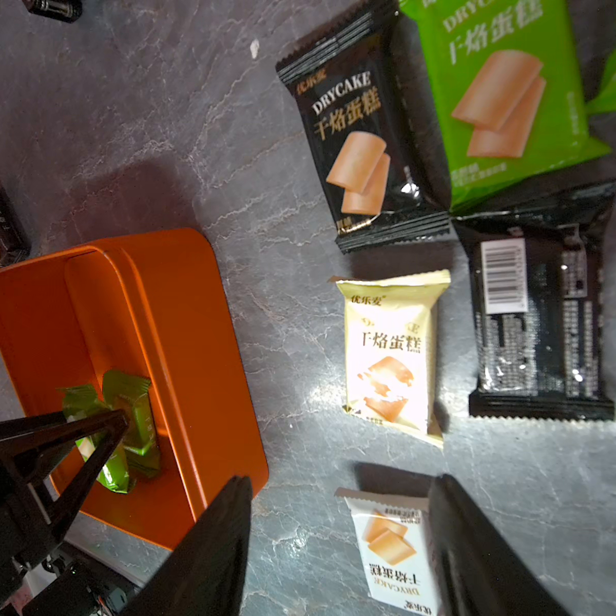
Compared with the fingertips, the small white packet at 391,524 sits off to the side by 3cm right.
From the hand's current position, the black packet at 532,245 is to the right.
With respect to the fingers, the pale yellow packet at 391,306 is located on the right.
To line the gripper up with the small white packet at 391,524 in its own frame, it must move 10cm down.
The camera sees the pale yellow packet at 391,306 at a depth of 16cm.
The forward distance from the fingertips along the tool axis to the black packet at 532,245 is 6cm.
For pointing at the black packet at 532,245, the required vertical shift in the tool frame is up.
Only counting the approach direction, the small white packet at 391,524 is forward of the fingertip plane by 6cm.
